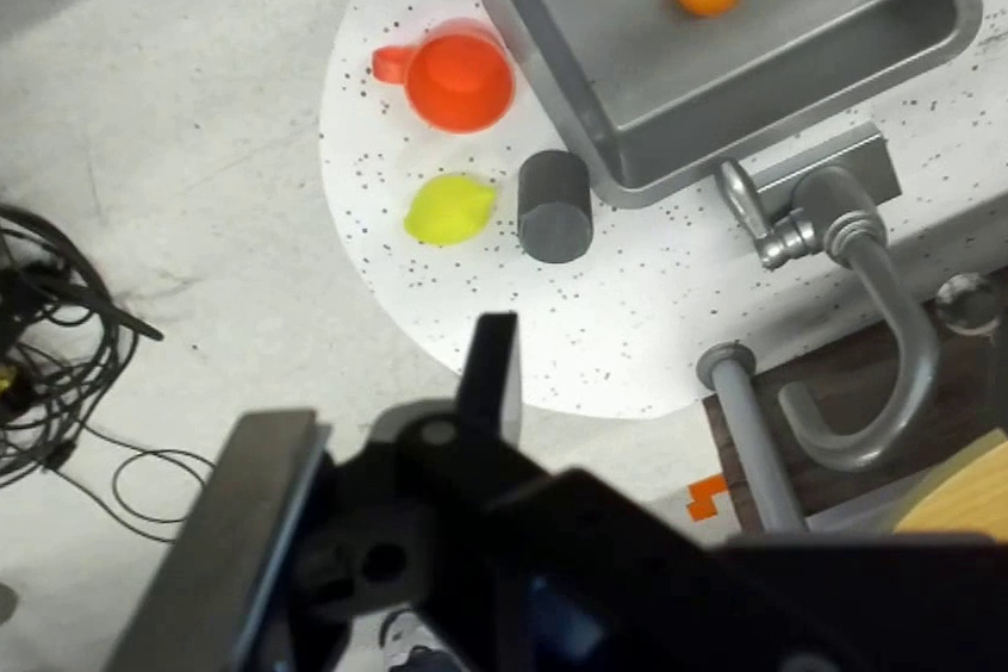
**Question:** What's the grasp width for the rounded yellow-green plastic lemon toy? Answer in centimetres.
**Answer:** 4.7 centimeters or so.

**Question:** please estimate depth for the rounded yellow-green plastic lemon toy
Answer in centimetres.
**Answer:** It's roughly 52.2 centimeters from the lens.

